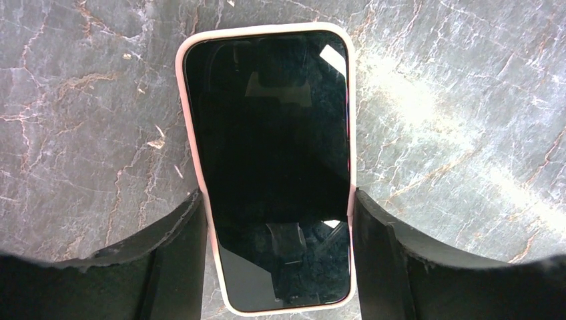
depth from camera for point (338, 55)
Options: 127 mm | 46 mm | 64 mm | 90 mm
127 mm
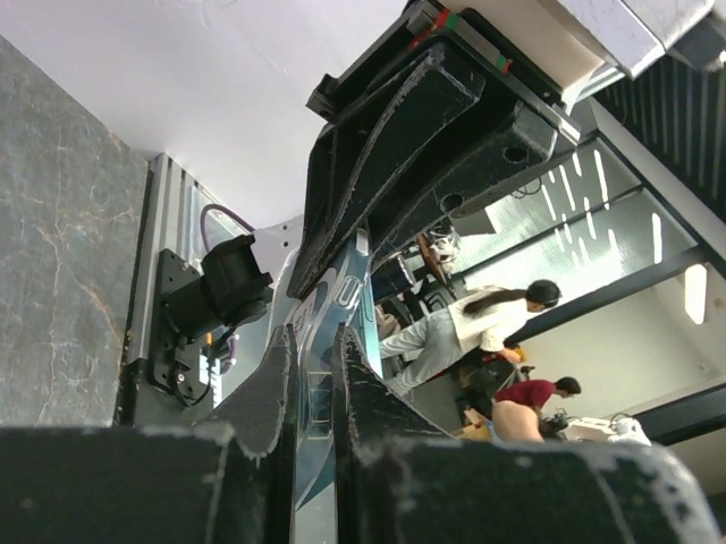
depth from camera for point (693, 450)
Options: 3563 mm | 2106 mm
3563 mm
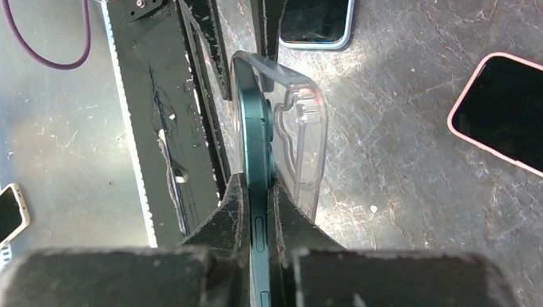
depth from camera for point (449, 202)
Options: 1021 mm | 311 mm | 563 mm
311 mm
